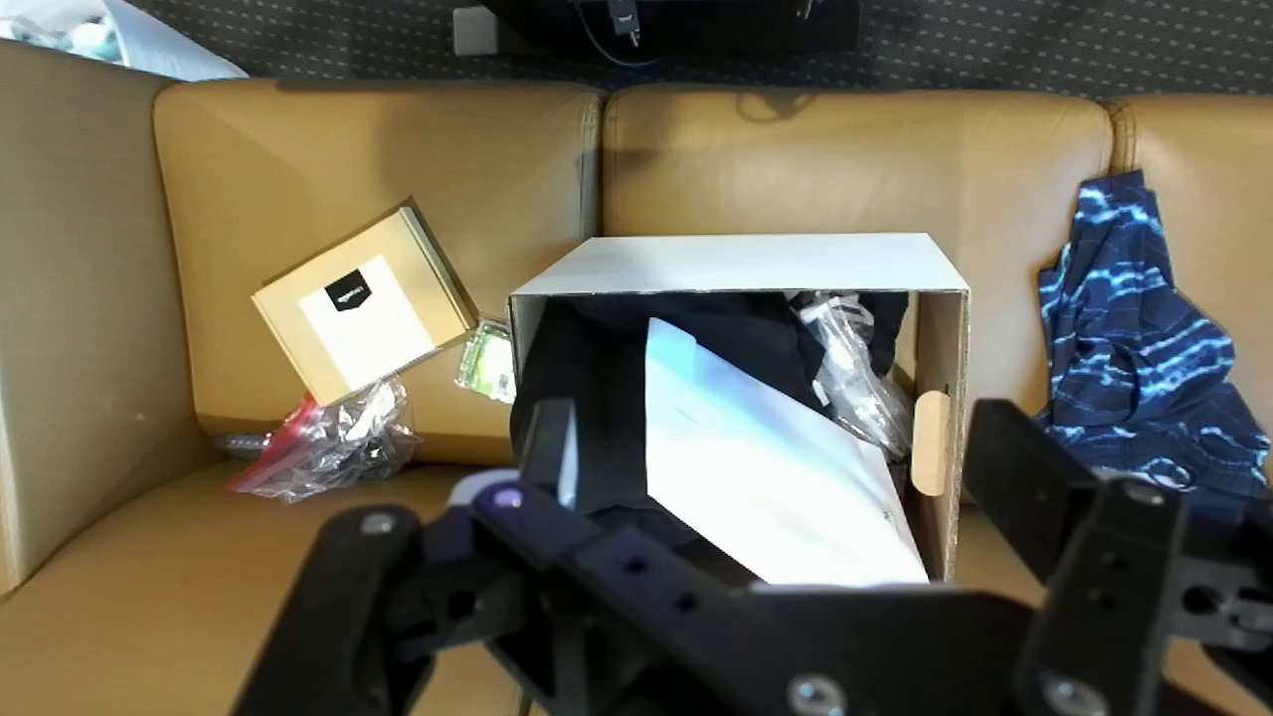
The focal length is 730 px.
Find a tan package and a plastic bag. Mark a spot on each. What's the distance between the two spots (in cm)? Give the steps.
Tan package: at (363, 307), depth ≈ 89.4 cm
Plastic bag: at (337, 447), depth ≈ 97.1 cm
Offset across the image ≈ 19.2 cm
Depth offset = 97.1 − 89.4 = 7.7 cm
Straight-line distance = √(offset across the image² + depth offset²) = √(19.2² + 7.7²) = 20.7 cm
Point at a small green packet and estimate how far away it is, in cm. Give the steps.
Pixel: (487, 361)
Edge pixels: (483, 394), (503, 323)
Span in pixels = √((503 − 483)² + (394 − 323)²) = 74 px
Real span ≈ 9.6 cm
Distance = focal length × real span ÷ span in pixels = 730 × 9.6 ÷ 74 = 94.7 cm
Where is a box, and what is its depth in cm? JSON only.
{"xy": [736, 266], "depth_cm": 70.3}
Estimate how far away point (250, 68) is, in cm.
132.4
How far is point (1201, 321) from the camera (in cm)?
81.0
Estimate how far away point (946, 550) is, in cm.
64.1
